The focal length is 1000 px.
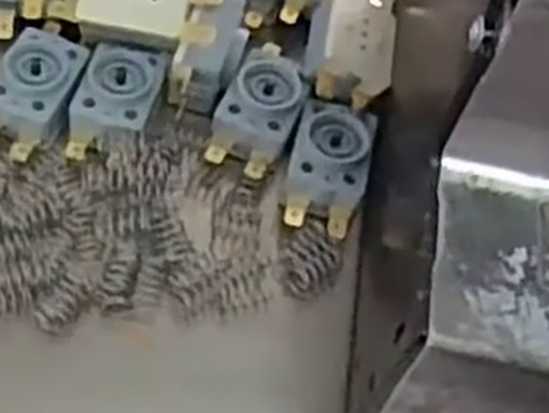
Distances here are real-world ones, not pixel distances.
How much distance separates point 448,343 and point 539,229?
0.042 m

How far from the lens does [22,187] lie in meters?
0.329

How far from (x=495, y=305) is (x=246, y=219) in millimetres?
113

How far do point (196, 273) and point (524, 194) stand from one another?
0.355ft

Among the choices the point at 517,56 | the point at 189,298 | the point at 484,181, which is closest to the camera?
the point at 517,56

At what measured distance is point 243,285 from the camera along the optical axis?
33.0cm

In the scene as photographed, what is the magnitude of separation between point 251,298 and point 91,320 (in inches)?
2.08

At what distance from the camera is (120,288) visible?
12.35 inches

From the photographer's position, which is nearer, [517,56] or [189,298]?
[517,56]

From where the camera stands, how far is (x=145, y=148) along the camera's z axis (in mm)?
336

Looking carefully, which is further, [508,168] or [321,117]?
[321,117]

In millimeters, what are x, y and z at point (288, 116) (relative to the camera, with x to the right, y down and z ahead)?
(5, -31, 350)

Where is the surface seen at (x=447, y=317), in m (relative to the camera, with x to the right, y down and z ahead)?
(0.041, 0.026, 0.245)

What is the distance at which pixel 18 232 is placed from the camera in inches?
12.62

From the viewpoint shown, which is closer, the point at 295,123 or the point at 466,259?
the point at 466,259

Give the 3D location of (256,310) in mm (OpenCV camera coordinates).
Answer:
(-6, 34, 331)

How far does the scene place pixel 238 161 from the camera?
0.351 m

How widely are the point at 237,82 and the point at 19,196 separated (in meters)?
0.085

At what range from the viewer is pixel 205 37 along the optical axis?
35.1 centimetres

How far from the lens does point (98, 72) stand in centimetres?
34.4

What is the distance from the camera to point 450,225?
260 mm

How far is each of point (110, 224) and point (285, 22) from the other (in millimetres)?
110

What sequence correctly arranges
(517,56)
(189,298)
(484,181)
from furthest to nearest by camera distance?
1. (189,298)
2. (484,181)
3. (517,56)
